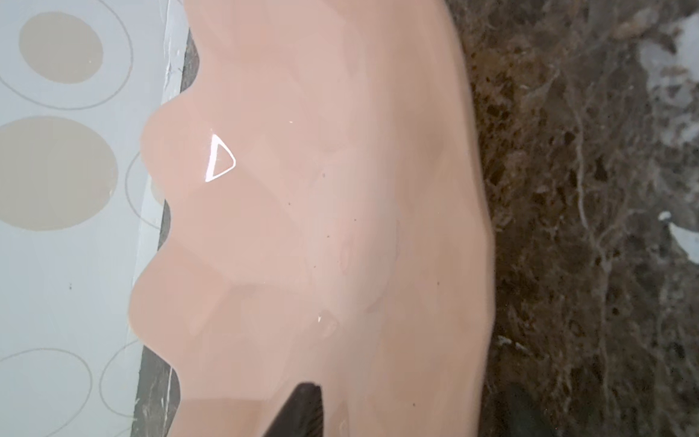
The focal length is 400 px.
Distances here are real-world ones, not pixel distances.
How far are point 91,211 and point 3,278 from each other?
0.283 ft

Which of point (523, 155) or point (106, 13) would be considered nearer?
point (523, 155)

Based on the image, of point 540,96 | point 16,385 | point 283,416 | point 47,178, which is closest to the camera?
point 283,416

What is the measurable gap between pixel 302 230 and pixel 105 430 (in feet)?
1.612

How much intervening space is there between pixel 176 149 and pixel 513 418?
0.612ft

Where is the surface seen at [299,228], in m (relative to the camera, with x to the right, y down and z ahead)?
(-0.022, 0.003, 0.193)

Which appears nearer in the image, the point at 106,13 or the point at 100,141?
the point at 106,13

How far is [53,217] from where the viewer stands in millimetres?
442

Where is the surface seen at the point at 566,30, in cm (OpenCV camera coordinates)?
(7.2, -5.9, 12.1)

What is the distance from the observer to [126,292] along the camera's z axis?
50.5 cm

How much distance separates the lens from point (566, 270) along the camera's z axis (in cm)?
12.5

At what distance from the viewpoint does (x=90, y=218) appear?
1.508ft

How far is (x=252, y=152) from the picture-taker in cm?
19.6

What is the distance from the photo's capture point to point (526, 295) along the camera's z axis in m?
0.136

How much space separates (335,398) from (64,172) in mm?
396

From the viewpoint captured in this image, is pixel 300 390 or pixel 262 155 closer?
pixel 300 390

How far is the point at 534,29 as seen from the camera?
13.0 cm

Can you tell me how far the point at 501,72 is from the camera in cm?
14.1

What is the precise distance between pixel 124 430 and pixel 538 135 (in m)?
0.598

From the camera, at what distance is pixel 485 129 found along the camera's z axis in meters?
0.148

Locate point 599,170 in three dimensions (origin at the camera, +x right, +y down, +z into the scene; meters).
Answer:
(0.078, -0.014, 0.115)

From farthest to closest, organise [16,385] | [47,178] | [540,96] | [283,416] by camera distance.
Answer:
[16,385] → [47,178] → [540,96] → [283,416]

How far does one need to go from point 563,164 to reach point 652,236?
33mm
